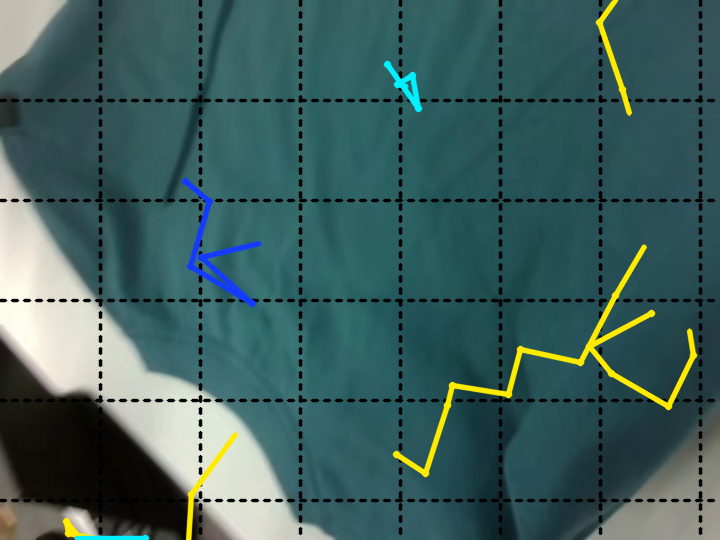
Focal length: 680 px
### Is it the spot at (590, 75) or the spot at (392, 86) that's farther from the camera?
The spot at (392, 86).

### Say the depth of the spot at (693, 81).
~8.5 inches.

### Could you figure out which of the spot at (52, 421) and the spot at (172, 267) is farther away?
The spot at (52, 421).

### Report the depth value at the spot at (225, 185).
~14.5 inches.

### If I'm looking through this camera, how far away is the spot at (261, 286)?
~13.3 inches.

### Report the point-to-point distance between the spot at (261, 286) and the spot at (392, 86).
~4.6 inches.

